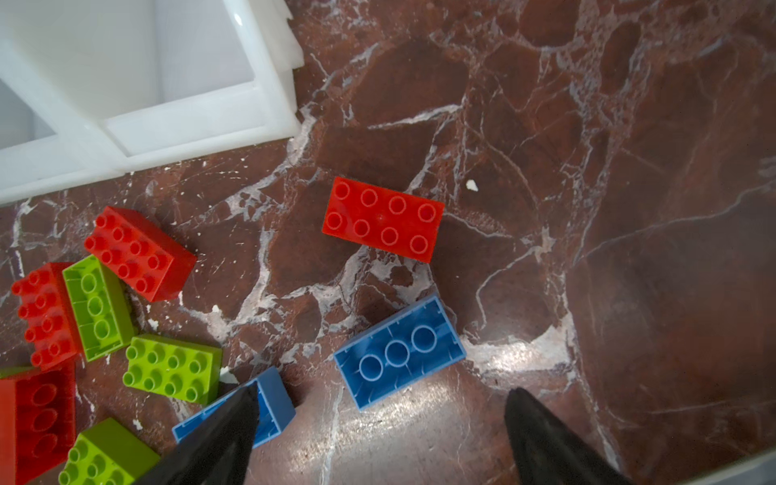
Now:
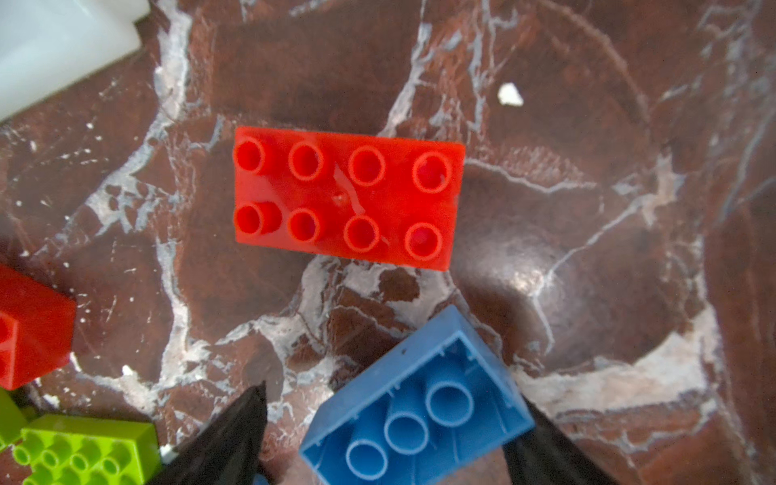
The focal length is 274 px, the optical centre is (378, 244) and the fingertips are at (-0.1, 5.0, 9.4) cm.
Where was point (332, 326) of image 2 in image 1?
[358, 296]
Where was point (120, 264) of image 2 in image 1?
[234, 239]
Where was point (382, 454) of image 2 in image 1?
[381, 364]
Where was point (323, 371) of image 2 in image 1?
[347, 324]
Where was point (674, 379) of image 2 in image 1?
[552, 355]
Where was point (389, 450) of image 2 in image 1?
[385, 363]
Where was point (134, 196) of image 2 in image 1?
[256, 201]
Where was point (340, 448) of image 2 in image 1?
[357, 358]
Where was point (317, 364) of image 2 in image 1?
[343, 319]
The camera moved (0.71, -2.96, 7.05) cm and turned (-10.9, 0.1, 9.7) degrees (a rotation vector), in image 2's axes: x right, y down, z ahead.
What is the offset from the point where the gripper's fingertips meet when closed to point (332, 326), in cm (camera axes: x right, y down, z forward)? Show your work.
Match in image 1: (358, 296)
Lens distortion: small
Without the rotation = (358, 296) rotated by (10.9, -0.1, -9.7) degrees = (362, 246)
Shift in y = 246 − 326 = -80 px
Pixels from centre = 246 − 244 = 2 px
Depth = (focal length × move down − pixels from centre × move ahead) / shift = (274 × (-2.96) − 2 × 7.05) / (-80) = (-811.04 − 14.1) / (-80) = -825.14 / (-80) = 10.3 cm
Right of the camera ≈ -1.7 cm
Down from the camera ≈ 2.9 cm
From the fingertips = (right, down, depth) − fingertips = (-1.7, 2.9, 10.3) − (-0.1, 5.0, 9.4) = (-1.6, -2.1, 0.9) cm
Between the fingers? no
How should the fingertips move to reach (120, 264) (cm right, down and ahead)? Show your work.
Match in image 1: (234, 239)
Lens distortion: small
Without the rotation = (234, 239) rotated by (10.9, -0.1, -9.7) degrees = (228, 211)
Shift in x = 228 − 120 = 108 px
Pixels from centre = 228 − 378 = -150 px
Depth = (focal length × move right − pixels from centre × move ahead) / shift = (274 × 0.71 − (-150) × 7.05) / 108 = (194.54 − (-1057.5)) / 108 = 1252.04 / 108 = 11.6 cm
Right of the camera = (x − centre x) × depth / focal length = (120 − 378) × 11.6 / 274 = -10.9 cm
Down from the camera = (y − centre y) × depth / focal length = (264 − 244) × 11.6 / 274 = 0.8 cm
From the fingertips = (right, down, depth) − fingertips = (-10.9, 0.8, 11.6) − (-0.1, 5.0, 9.4) = (-10.8, -4.2, 2.2) cm
Between the fingers? no
